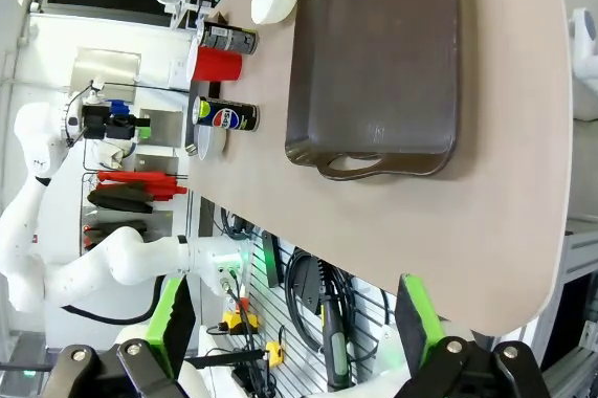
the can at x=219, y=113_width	2 in.
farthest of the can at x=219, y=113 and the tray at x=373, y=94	The can.
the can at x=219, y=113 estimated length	5 in.
